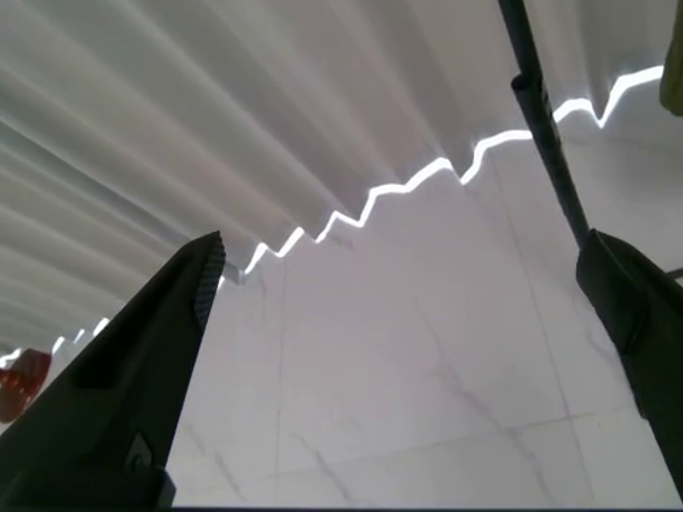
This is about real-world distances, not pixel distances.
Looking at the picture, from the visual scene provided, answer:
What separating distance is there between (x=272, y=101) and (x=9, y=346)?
1.87 meters

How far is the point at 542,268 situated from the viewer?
3.799 ft

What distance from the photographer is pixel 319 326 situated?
4.899ft

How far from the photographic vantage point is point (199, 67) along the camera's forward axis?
111.8 centimetres

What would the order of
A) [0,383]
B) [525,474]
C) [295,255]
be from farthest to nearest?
[0,383]
[295,255]
[525,474]

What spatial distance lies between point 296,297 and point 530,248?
78.8cm

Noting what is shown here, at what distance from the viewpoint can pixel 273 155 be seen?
1.38 m

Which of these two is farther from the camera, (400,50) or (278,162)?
(278,162)

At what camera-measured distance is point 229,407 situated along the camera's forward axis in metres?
1.55

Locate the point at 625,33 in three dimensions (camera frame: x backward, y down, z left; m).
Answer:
(-1.116, -0.562, -0.716)

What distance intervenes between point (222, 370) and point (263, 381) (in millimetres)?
209

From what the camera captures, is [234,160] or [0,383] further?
[0,383]

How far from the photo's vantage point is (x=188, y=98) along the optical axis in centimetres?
118.8

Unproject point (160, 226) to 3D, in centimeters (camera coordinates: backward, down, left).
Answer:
(-157.6, -9.8, 60.2)

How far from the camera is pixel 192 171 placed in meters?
1.39

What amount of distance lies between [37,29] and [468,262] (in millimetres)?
1162

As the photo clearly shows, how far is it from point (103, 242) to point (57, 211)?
7.50 inches

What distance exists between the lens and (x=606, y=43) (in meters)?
1.13

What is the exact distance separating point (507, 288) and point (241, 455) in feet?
3.11

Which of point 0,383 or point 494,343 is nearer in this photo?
point 494,343

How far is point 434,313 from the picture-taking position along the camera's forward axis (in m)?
1.28

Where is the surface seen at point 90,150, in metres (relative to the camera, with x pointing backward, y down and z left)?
(-1.291, -0.290, 0.683)

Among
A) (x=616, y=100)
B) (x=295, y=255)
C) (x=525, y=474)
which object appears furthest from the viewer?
(x=295, y=255)
